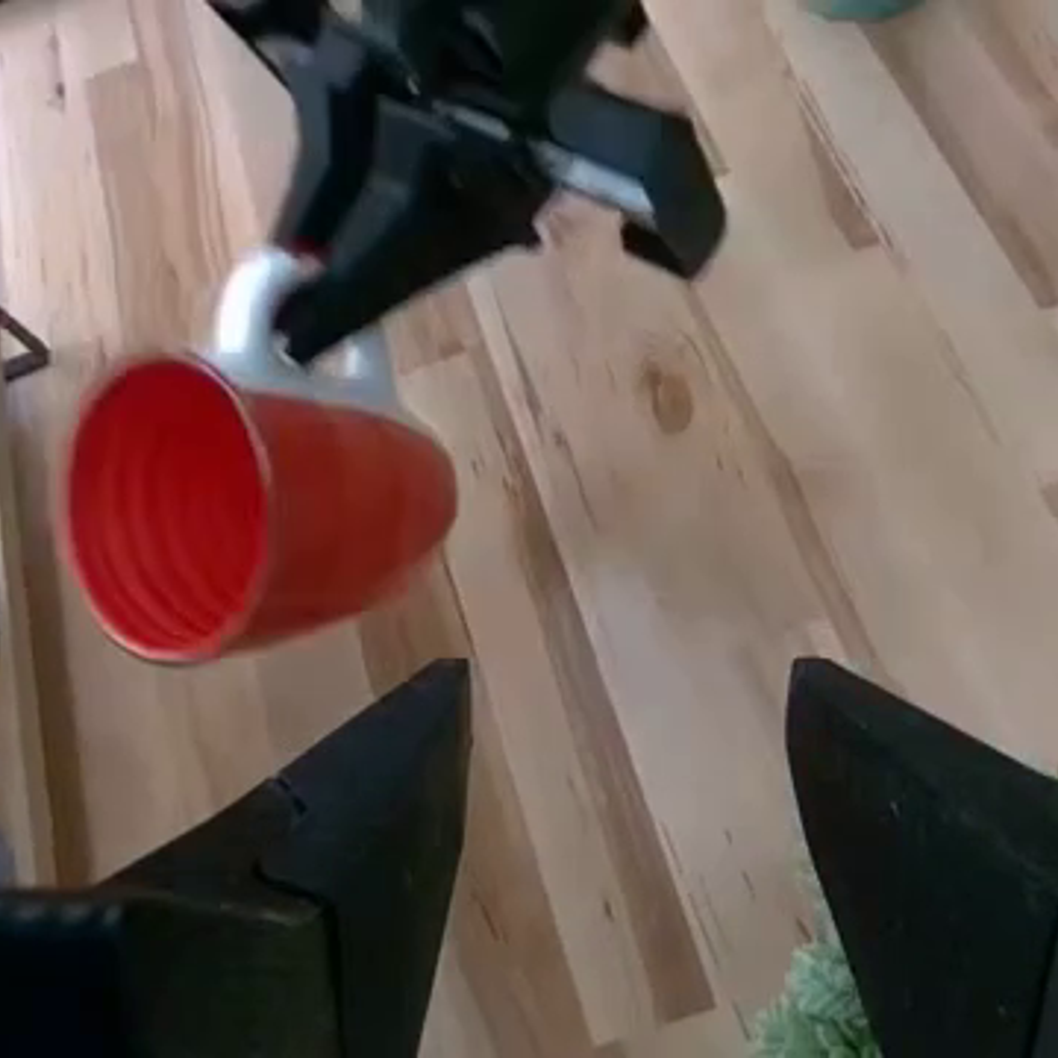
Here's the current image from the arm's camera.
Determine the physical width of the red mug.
~12 cm
